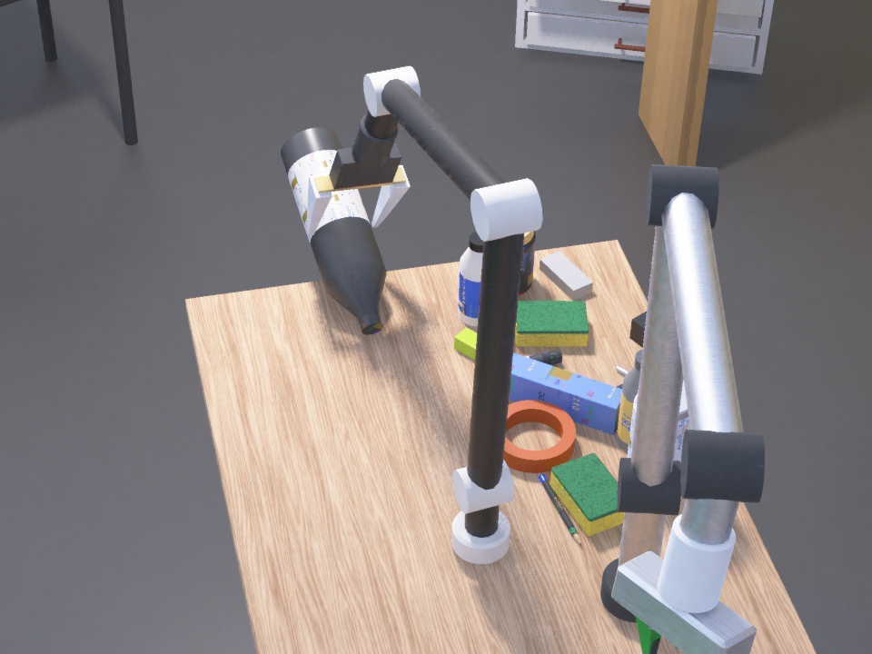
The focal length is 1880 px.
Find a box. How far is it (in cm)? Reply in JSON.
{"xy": [567, 392], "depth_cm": 242.0}
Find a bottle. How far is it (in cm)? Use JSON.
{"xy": [338, 230], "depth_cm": 257.3}
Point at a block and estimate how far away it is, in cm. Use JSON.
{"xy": [566, 275], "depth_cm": 263.9}
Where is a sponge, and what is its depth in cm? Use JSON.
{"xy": [551, 323], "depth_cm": 254.5}
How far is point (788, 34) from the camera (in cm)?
437.4
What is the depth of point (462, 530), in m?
2.258
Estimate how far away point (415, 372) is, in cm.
251.3
